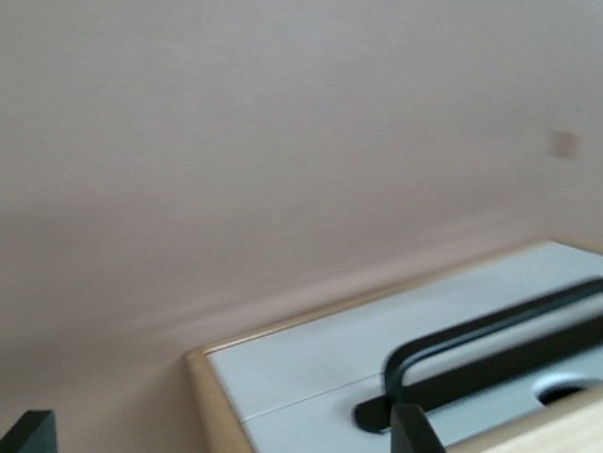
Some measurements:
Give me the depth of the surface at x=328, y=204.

17.4 in

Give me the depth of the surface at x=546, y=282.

17.1 in

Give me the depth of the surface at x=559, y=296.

14.0 in

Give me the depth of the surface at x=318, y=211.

17.3 in

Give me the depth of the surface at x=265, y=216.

16.8 in

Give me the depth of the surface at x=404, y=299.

17.7 in

